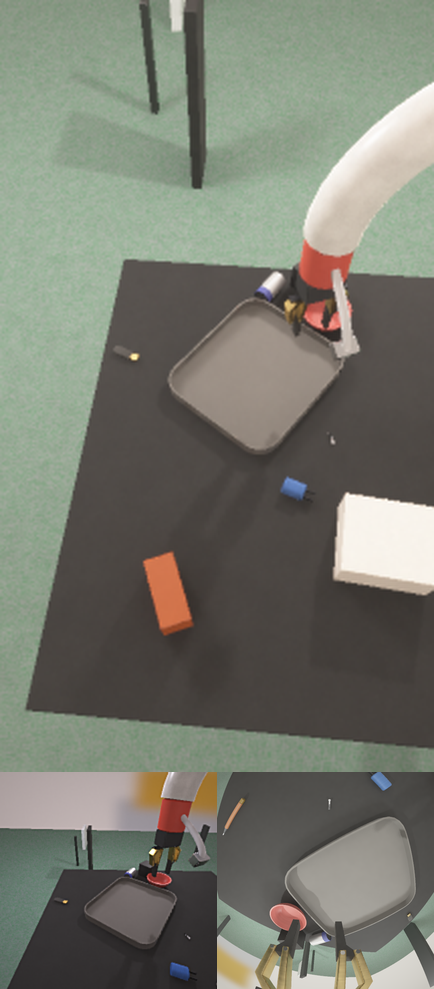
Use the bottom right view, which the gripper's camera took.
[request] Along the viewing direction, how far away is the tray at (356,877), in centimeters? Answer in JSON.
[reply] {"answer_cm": 21.4}
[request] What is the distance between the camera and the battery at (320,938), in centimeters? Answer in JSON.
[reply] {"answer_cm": 27.3}
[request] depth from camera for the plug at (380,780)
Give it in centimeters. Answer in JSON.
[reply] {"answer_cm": 11.2}
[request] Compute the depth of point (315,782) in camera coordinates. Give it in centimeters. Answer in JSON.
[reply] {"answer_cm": 13.5}
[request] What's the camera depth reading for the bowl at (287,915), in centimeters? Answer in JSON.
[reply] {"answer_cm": 26.6}
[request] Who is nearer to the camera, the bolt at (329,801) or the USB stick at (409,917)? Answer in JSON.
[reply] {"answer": "bolt"}
